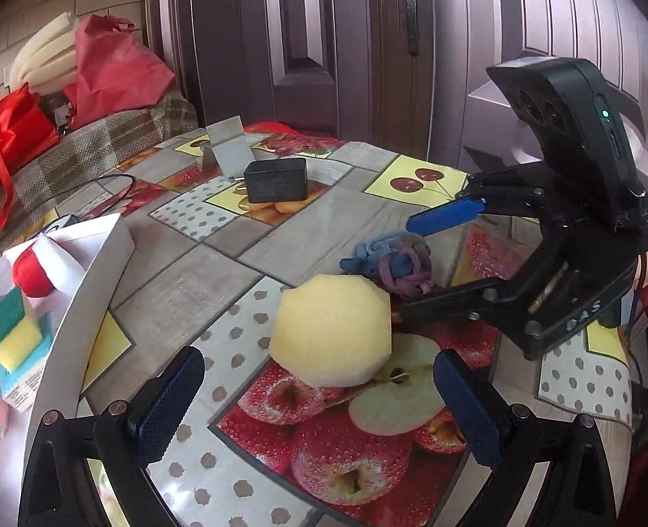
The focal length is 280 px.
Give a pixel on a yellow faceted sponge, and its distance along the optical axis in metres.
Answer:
(331, 328), 0.131 metres

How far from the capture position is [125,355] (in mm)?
145

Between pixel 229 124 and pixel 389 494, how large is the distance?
0.41 meters

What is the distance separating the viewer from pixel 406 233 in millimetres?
185

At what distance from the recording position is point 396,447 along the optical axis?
0.11m

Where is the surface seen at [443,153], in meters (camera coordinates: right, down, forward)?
(0.270, -0.252, 0.553)

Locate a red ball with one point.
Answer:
(31, 277)

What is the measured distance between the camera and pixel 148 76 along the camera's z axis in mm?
456

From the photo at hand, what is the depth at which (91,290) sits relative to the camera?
0.496ft

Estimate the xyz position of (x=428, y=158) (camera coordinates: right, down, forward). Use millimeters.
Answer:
(200, -202, 480)

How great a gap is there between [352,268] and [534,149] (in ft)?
1.79

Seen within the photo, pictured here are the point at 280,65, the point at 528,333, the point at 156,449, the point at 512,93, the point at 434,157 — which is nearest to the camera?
the point at 156,449

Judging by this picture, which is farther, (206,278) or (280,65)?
(280,65)

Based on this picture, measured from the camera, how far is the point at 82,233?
20.2cm

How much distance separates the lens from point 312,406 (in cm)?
12.8

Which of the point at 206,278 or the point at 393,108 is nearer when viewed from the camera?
the point at 206,278

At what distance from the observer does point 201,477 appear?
95 millimetres

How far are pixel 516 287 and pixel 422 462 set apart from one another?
9.3cm

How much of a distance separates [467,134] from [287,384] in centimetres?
59.8
